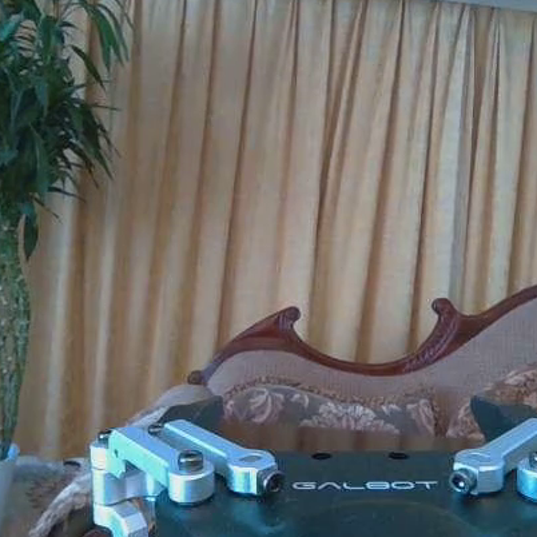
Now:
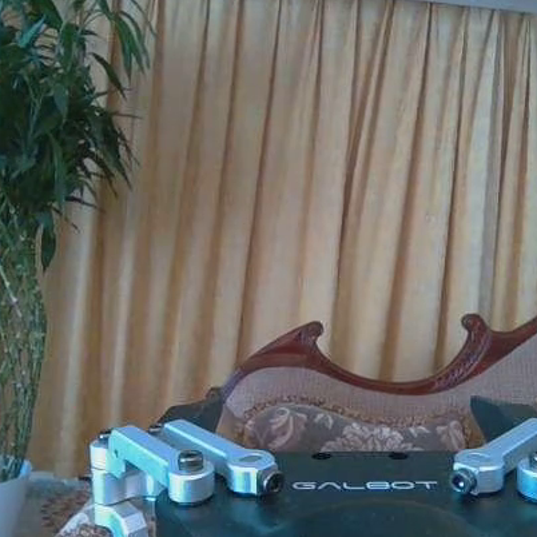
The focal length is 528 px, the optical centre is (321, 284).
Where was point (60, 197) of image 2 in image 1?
[42, 187]
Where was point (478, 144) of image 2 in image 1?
[450, 136]
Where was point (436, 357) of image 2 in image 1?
[409, 339]
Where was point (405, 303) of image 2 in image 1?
[380, 289]
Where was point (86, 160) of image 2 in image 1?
[66, 151]
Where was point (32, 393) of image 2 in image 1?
[18, 378]
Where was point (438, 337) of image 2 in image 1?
[412, 320]
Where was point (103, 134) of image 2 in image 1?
[83, 125]
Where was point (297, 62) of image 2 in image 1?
[273, 54]
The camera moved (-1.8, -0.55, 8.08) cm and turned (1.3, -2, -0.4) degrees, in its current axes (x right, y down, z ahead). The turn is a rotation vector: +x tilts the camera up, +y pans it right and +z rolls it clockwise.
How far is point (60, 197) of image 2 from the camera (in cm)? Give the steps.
Same point in image 1: (42, 187)
Lens distortion: small
With the camera's turn undone = (42, 187) rotated by (-1.3, 2, 0.4) degrees = (67, 199)
Parallax in x = 67 - 60 = 7 px, too small to triangulate
Estimated depth ≈ 155.9 cm
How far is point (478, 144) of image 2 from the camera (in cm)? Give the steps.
Same point in image 1: (450, 136)
Lens distortion: small
With the camera's turn undone = (450, 136) rotated by (-1.3, 2, 0.4) degrees = (470, 149)
Parallax in x = 470 - 478 = -8 px, too small to triangulate
Estimated depth ≈ 236.6 cm
